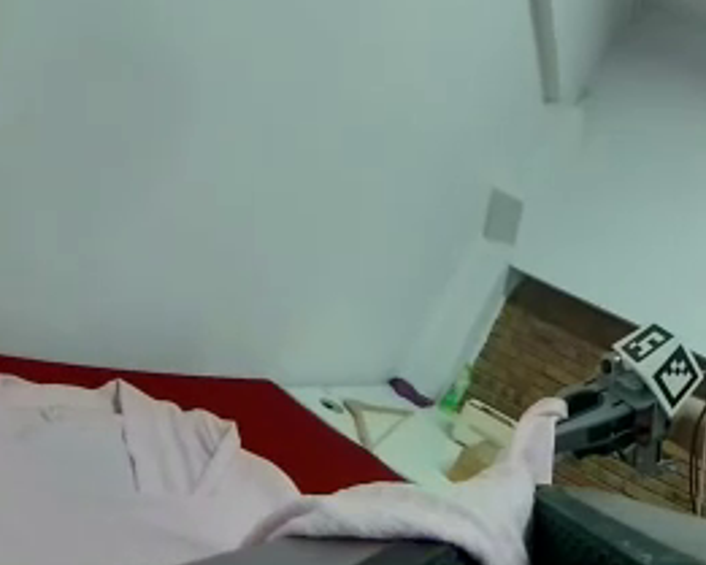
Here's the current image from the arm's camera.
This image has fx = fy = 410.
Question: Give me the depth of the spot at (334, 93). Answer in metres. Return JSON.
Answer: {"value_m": 0.794}

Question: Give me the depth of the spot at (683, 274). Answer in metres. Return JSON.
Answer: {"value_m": 1.243}

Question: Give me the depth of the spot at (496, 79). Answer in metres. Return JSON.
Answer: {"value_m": 1.174}

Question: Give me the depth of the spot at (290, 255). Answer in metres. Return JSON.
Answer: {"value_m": 0.924}

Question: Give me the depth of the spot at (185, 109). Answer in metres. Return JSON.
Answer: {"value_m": 0.613}

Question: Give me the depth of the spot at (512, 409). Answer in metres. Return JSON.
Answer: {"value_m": 1.625}

